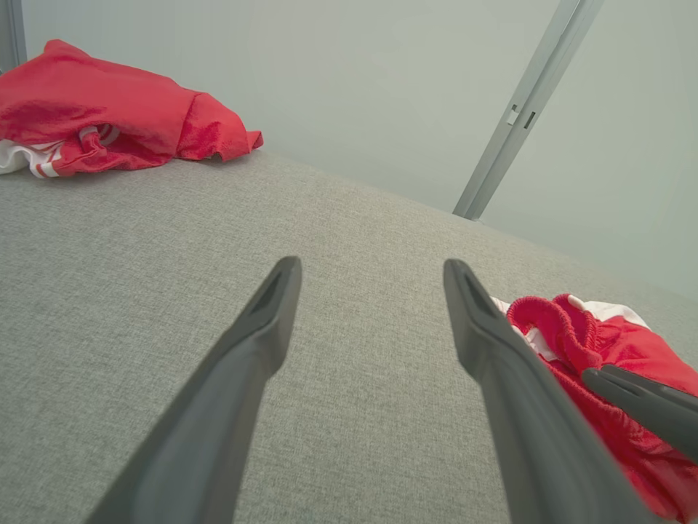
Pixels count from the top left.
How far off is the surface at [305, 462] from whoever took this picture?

0.184 metres

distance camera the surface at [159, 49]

0.682 metres

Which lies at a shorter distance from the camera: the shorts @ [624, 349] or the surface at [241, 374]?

The surface at [241, 374]

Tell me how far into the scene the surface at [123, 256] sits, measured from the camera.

0.247 metres

